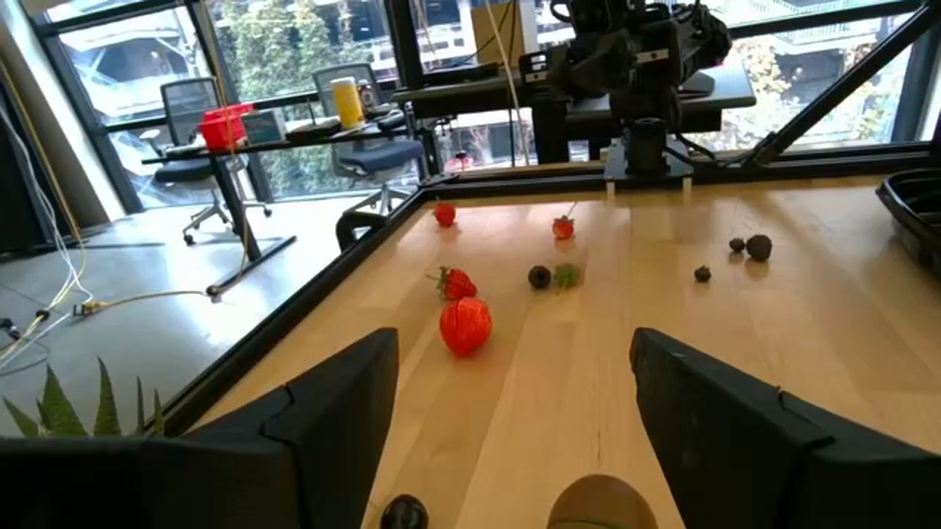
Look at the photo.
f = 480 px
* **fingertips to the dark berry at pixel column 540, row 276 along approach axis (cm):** 37
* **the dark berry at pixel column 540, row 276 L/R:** right
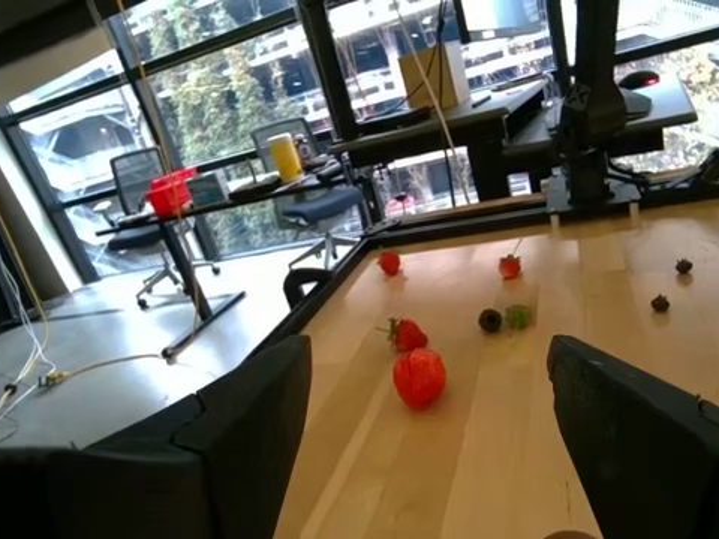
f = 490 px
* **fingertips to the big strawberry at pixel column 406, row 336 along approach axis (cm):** 35
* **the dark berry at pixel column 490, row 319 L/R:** right
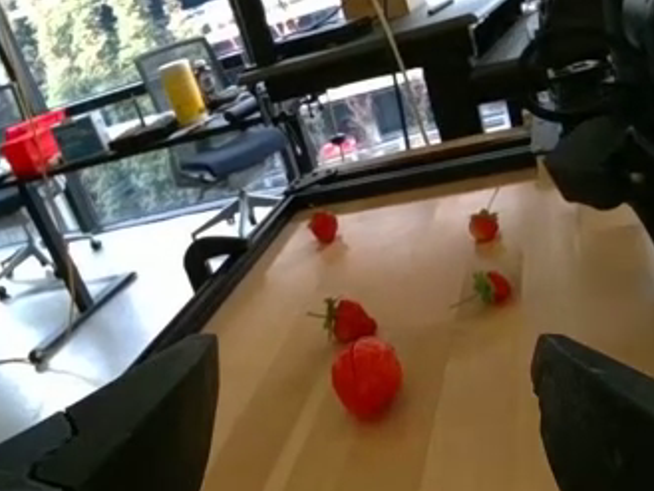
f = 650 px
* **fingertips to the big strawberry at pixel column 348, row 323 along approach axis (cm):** 35
